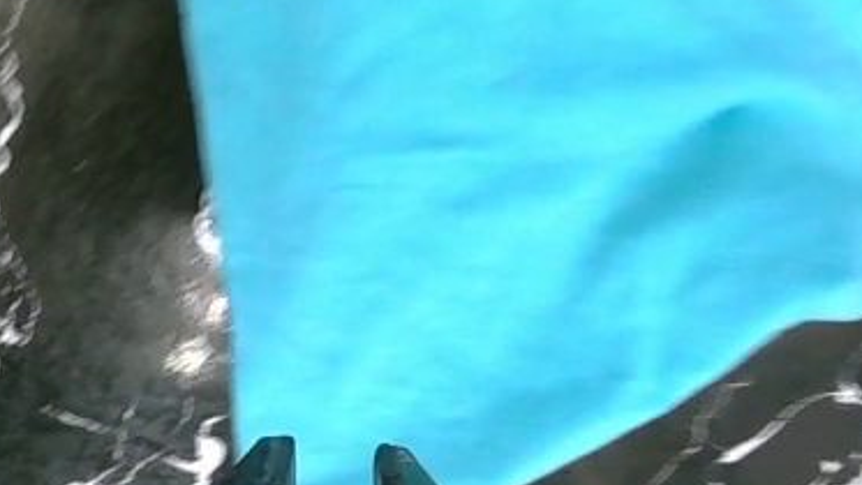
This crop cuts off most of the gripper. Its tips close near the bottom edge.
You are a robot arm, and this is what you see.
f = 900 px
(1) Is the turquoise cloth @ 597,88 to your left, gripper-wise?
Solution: no
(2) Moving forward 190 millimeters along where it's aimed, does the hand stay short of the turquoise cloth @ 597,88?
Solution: no
